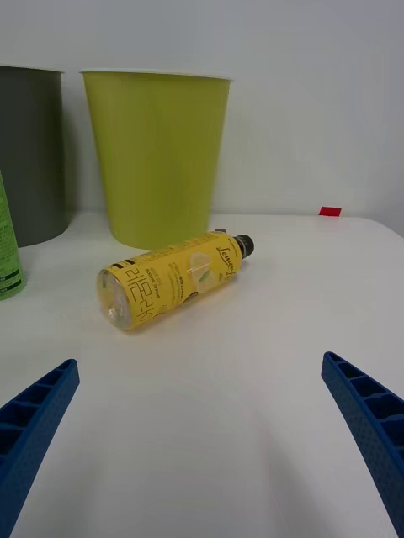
the yellow bottle distance from viewpoint (cm): 31.8
measured depth of the gray bin seen at (30, 152) (cm): 42.6
the light green bin seen at (157, 155) camera distance (cm): 41.4
object width the yellow bottle (cm): 5.9
